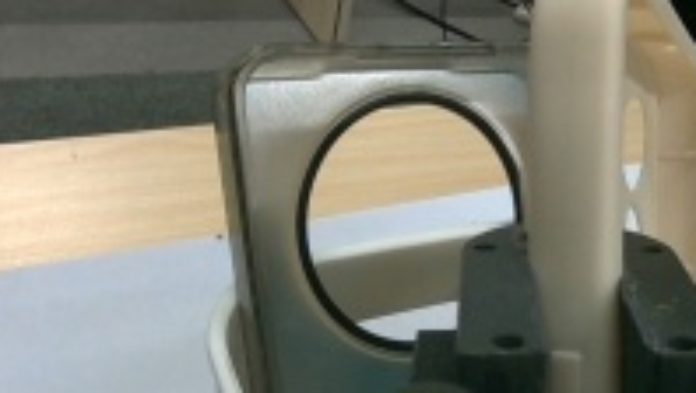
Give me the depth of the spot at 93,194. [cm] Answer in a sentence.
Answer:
The spot at 93,194 sits 34.2cm from the camera.
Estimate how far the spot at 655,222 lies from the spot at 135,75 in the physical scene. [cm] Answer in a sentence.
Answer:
The distance of the spot at 135,75 from the spot at 655,222 is about 155.7cm.
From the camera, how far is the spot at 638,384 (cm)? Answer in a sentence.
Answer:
The distance between the camera and the spot at 638,384 comes out to 7.6cm.
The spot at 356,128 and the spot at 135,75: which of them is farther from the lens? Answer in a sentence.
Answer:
Between the spot at 356,128 and the spot at 135,75, the object deeper in the scene is the spot at 135,75.
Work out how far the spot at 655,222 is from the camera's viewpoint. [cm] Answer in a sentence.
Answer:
In camera coordinates, the spot at 655,222 has a depth of 15.4cm.
